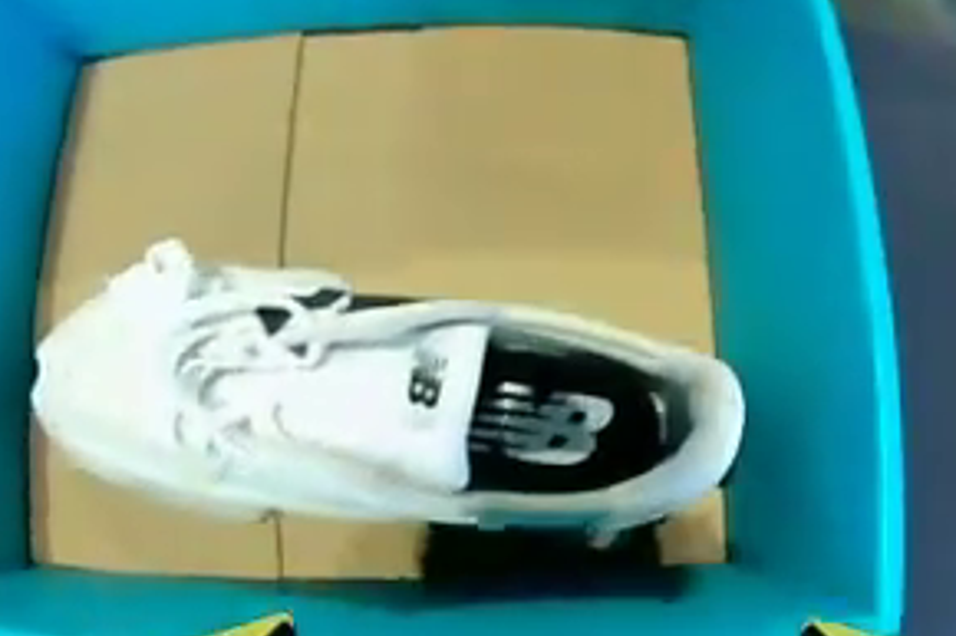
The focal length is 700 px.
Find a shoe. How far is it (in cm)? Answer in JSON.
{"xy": [222, 390], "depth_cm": 21.7}
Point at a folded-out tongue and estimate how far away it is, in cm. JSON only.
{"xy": [390, 406], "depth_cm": 21.0}
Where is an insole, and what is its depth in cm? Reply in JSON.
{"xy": [565, 423], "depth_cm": 27.1}
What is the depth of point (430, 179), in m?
0.33
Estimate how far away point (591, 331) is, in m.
0.24
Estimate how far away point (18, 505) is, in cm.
27.1
